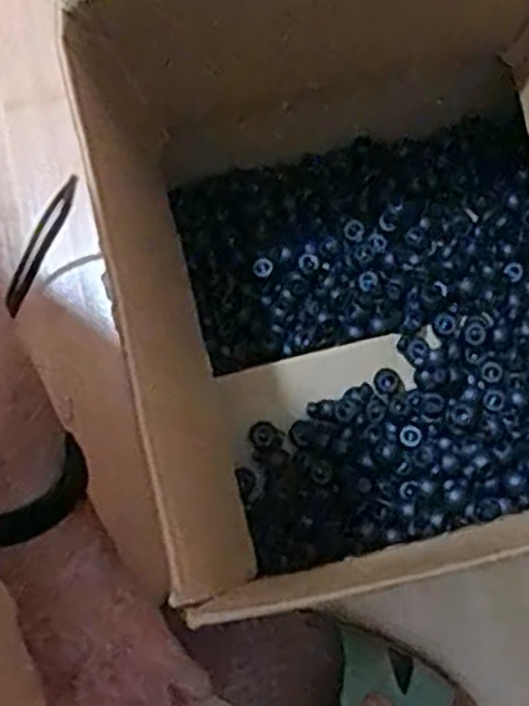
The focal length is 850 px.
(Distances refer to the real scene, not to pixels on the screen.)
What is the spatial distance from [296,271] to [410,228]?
0.277ft

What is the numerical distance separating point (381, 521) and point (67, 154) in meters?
0.360

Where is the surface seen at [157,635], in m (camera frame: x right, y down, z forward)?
(-0.058, 0.158, 0.483)

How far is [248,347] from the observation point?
57.4cm

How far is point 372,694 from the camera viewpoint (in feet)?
1.639

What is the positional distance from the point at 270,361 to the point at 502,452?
6.39 inches

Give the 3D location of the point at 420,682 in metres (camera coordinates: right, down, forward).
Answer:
(0.095, 0.198, 0.504)

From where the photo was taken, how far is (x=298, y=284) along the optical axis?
22.90 inches

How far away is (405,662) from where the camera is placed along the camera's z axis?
51.7 cm

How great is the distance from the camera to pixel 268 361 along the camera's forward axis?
0.567 m

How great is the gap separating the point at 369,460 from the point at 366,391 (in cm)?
4.6

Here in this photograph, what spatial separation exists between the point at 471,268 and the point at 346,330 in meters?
0.095

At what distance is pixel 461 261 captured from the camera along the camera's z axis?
567mm

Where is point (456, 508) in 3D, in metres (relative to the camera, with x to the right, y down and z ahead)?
(0.119, 0.096, 0.512)

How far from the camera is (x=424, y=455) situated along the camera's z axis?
1.738 feet

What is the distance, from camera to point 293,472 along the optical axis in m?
0.544

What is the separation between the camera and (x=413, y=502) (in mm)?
520
